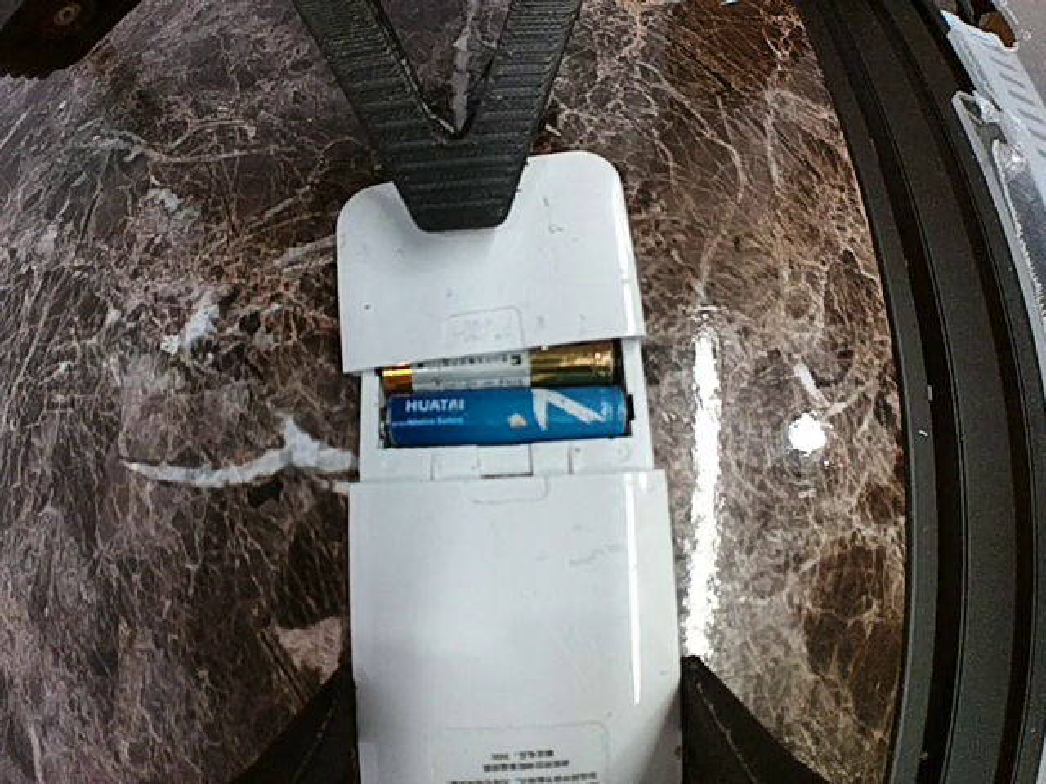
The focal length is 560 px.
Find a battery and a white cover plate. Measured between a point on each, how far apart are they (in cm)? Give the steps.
Battery: pixel (481, 417), depth ≈ 9.6 cm
White cover plate: pixel (546, 278), depth ≈ 9.4 cm
Gap in the image plane ≈ 2.6 cm
Depth gap = 9.6 − 9.4 = 0.2 cm
Distance = √(gap in the image plane² + depth gap²) = √(2.6² + 0.2²) = 2.6 cm
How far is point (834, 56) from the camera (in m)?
0.146
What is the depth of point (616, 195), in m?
0.093
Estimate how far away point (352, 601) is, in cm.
8.6
